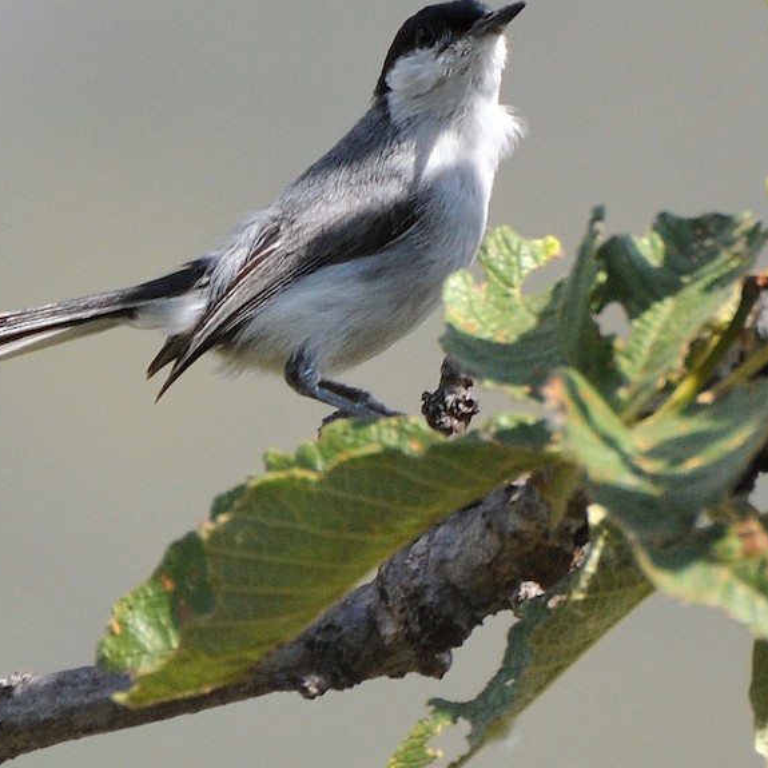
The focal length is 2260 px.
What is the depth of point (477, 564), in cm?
39.9
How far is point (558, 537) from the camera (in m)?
0.386
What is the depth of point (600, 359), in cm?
35.0
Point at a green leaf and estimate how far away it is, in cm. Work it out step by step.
Location: (301, 548)
Endpoints: (102, 665), (541, 422)
Size in pixels = √((541 - 102)² + (665 - 422)²) = 502 px
True size ≈ 7.8 cm
Depth = focal length × true size / size in pixels = 2260 × 7.8 / 502 = 35.1 cm
